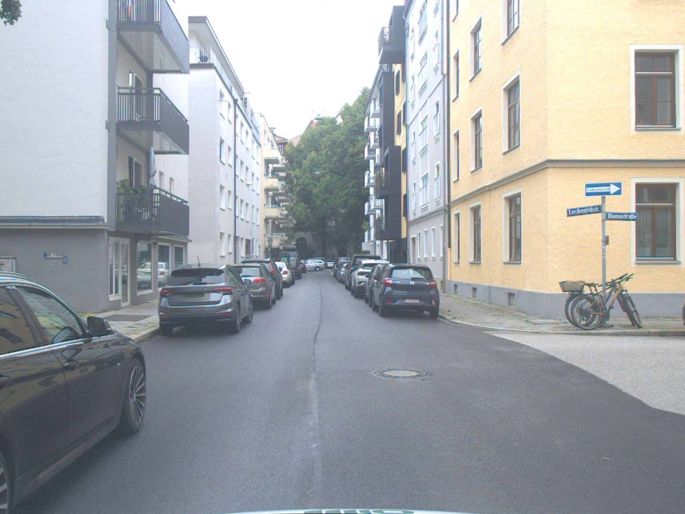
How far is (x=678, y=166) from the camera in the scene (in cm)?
1822

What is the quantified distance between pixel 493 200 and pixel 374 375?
15626 millimetres

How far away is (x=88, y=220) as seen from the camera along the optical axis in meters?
18.8

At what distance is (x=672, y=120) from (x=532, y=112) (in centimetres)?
356

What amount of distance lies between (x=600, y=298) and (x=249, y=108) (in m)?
47.3

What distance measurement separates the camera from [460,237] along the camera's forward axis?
29.8 meters

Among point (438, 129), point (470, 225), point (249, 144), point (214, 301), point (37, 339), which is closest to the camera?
point (37, 339)

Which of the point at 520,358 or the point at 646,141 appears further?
the point at 646,141

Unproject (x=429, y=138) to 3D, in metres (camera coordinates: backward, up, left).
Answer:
(-36.03, 5.83, -4.49)

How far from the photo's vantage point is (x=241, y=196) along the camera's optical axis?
2058 inches

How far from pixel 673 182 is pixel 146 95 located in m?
17.0

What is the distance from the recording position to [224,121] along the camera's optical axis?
44340 millimetres

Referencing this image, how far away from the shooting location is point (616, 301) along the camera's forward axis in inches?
621

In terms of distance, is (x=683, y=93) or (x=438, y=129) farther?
(x=438, y=129)

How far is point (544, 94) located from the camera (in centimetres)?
1847

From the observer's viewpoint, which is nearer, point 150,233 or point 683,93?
point 683,93

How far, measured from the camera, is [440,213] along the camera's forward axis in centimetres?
3322

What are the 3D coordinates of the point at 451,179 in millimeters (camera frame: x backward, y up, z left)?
(-30772, 3259, -4801)

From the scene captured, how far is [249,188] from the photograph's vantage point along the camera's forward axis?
2281 inches

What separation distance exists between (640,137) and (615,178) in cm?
123

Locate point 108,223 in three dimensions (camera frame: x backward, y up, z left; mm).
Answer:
(-19505, 903, 6668)

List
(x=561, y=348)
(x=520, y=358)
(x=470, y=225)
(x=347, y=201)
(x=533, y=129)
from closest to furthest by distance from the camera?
(x=520, y=358) < (x=561, y=348) < (x=533, y=129) < (x=470, y=225) < (x=347, y=201)

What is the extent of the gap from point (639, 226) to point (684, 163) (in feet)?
6.16
